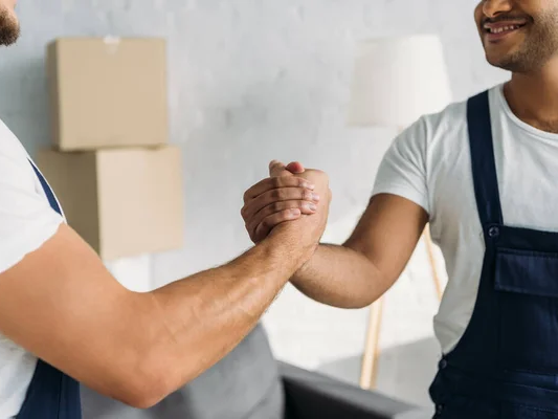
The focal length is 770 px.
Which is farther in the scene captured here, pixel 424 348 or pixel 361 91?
pixel 424 348

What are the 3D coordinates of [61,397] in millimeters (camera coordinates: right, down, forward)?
(-308, 265, 1088)

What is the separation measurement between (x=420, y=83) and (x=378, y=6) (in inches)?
28.2

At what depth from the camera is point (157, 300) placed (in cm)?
100

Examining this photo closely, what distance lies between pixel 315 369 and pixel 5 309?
106 inches

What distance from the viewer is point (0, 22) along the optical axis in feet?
3.62

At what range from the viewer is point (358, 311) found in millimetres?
3446

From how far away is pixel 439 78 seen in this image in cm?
279

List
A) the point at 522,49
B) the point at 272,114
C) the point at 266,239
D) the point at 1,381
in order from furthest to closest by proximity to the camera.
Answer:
the point at 272,114
the point at 522,49
the point at 266,239
the point at 1,381

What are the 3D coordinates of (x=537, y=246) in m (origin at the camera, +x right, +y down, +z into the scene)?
(0.48, 0.07, 1.41)

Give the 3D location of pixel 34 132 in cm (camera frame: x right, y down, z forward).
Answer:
(-88, -28, 277)

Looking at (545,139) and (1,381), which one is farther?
(545,139)

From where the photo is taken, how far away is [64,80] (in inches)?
98.2

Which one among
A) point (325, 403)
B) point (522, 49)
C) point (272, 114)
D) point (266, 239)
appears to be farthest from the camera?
point (272, 114)

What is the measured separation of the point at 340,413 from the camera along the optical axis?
97.3 inches

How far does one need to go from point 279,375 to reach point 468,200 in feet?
4.46

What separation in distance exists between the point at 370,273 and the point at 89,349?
2.40 feet

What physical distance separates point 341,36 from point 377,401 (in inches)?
61.6

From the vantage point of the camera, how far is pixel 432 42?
278 centimetres

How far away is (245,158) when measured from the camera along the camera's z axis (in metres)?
3.18

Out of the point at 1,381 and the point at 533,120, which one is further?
the point at 533,120

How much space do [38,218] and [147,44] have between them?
1815 mm

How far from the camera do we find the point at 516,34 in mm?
1498
